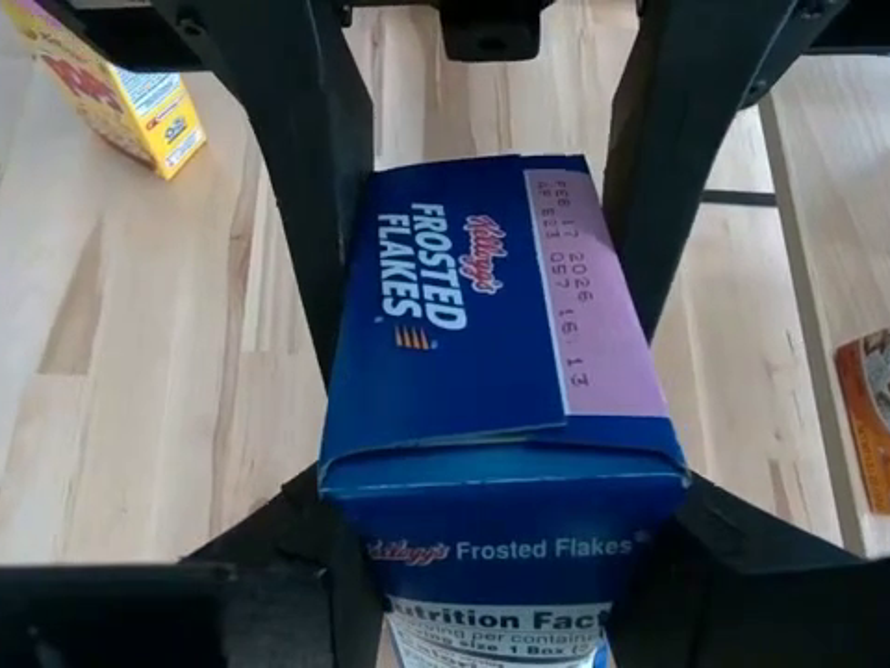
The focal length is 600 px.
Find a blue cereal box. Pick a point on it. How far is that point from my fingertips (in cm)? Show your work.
Where the fingertips would meet: at (486, 437), depth ≈ 10.9 cm
Blue cereal box: at (505, 475), depth ≈ 6.8 cm
Ahead = object depth - fingertip depth = 6.8 - 10.9 = -4.1 cm
Right of the fingertips ≈ -0.2 cm
Down from the fingertips ≈ -0.2 cm
Straight-line distance = sqrt(ahead^2 + right^2 + down^2) = sqrt((-4.1)^2 + (-0.2)^2 + (-0.2)^2) = 4.1 cm
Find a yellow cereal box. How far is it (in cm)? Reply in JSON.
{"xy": [134, 104], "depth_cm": 35.7}
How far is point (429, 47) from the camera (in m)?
0.490
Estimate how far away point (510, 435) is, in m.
0.071
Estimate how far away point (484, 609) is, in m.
0.083
